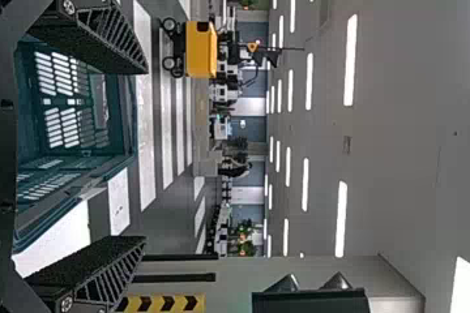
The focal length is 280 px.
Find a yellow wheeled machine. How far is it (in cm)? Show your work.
Pixel: (192, 35)
Opposite edges: (189, 21), (189, 76)
Span in the image = 76 - 21 = 55 px
Actual span ≈ 73.5 cm
Depth = focal length * actual span / span in the image = 280 * 73.5 / 55 = 374.2 cm
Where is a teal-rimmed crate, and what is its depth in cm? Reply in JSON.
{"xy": [77, 120], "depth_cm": 46.1}
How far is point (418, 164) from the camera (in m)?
2.550
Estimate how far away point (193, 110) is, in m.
6.586
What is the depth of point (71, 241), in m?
0.564
